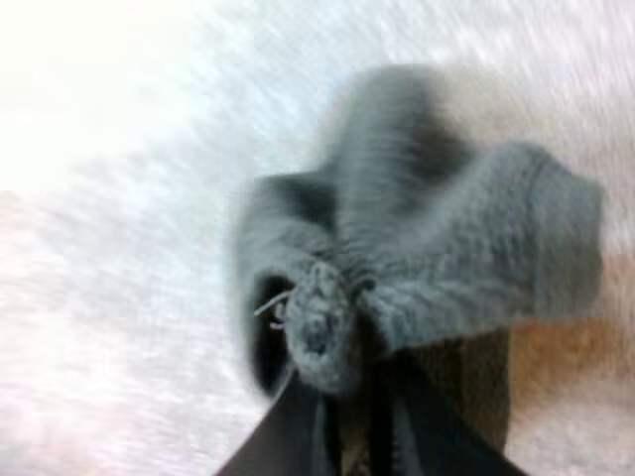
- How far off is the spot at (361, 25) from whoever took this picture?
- 30.8 cm.
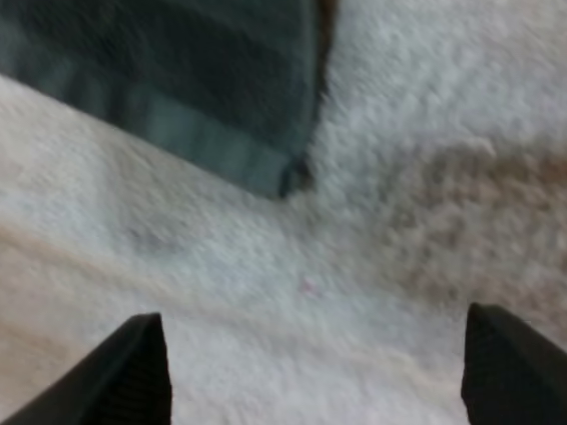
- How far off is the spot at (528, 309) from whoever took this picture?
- 17.9 cm.
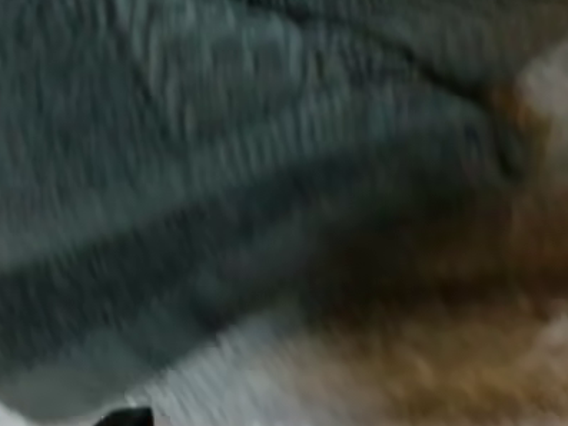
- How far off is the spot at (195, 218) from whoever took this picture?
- 15.1 cm.
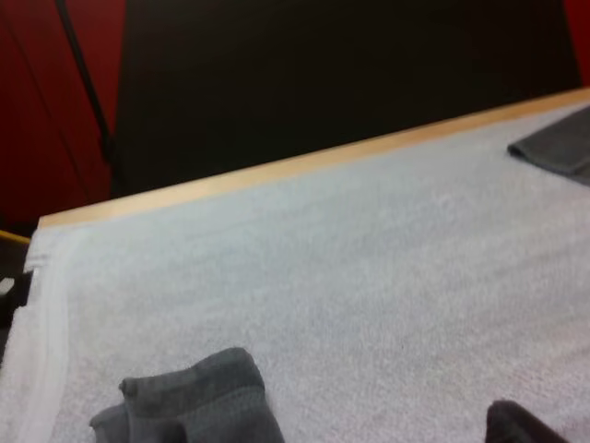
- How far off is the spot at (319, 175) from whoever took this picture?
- 80.3 cm.
